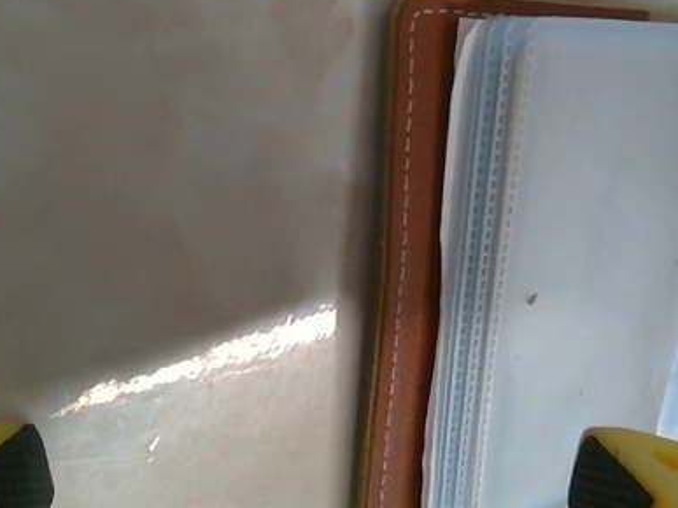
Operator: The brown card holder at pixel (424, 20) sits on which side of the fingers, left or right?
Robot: right
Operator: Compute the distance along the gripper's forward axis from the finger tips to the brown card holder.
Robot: 4 centimeters
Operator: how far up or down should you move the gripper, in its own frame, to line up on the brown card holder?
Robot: up 5 centimeters
